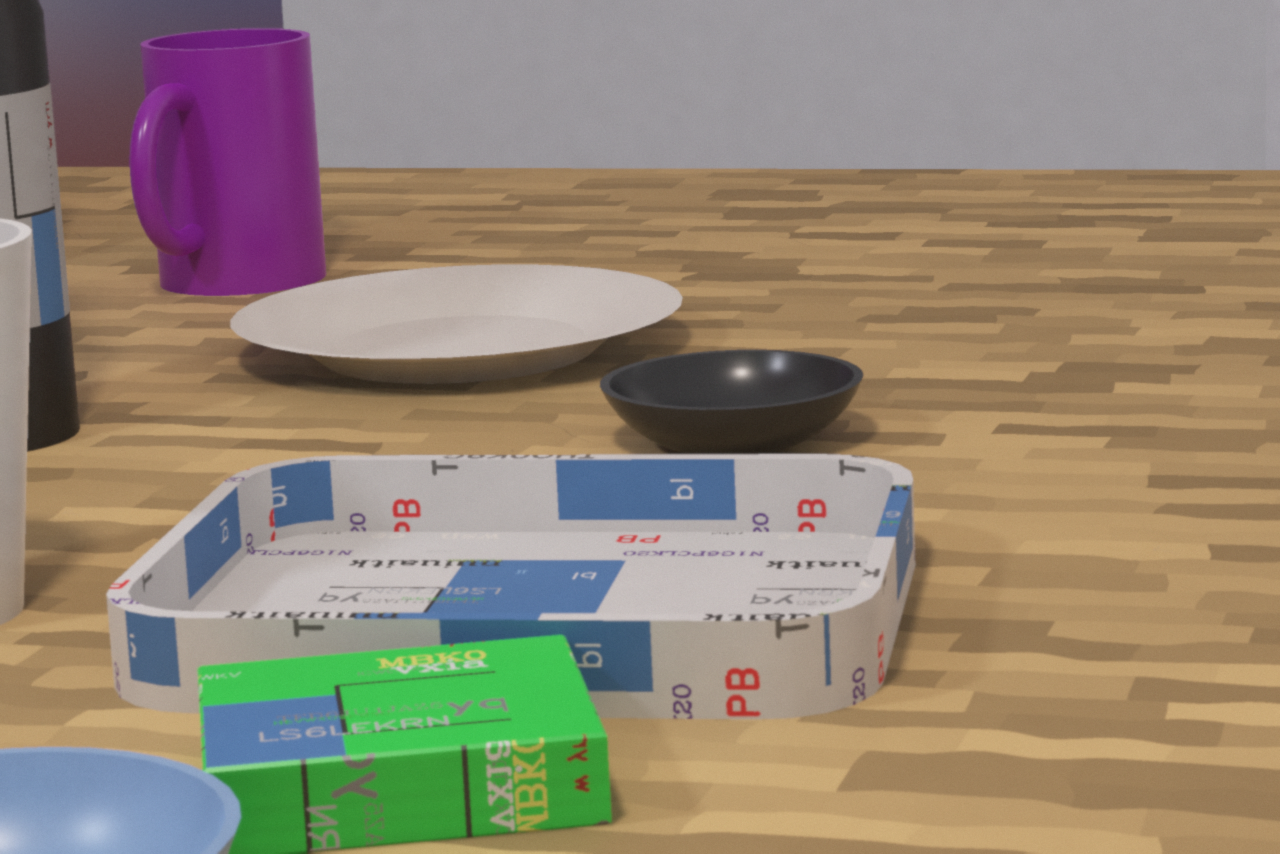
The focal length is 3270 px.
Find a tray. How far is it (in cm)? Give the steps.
Location: (541, 564)
Opposite edges: (111, 587), (909, 587)
Span in the image = 909 - 111 = 798 px
Physical span ≈ 20.2 cm
Distance from the camera = focal length × physical span / span in the image = 3270 × 20.2 / 798 = 82.8 cm
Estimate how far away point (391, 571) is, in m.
0.888
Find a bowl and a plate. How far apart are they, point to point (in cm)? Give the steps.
Bowl: at (732, 389), depth ≈ 104.9 cm
Plate: at (456, 320), depth ≈ 120.3 cm
Offset across the image ≈ 10.1 cm
Depth offset = 120.3 - 104.9 = 15.4 cm
Total distance = √(offset across the image² + depth offset²) = √(10.1² + 15.4²) = 18.4 cm
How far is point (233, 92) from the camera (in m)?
1.270
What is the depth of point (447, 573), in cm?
88.3
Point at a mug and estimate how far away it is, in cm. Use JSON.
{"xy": [229, 161], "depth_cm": 127.6}
